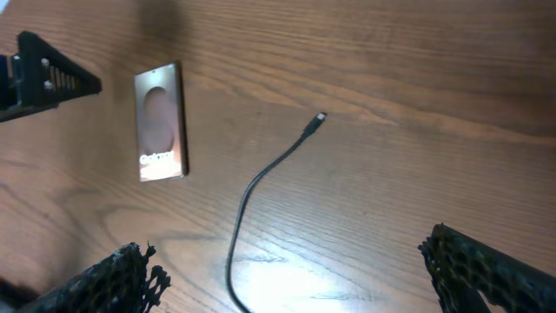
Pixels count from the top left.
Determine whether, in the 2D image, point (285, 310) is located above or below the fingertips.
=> Below.
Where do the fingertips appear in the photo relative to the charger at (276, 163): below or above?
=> Below.
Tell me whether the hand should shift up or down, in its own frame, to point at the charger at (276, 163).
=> Down.
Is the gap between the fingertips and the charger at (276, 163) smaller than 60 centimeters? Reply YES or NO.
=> YES.
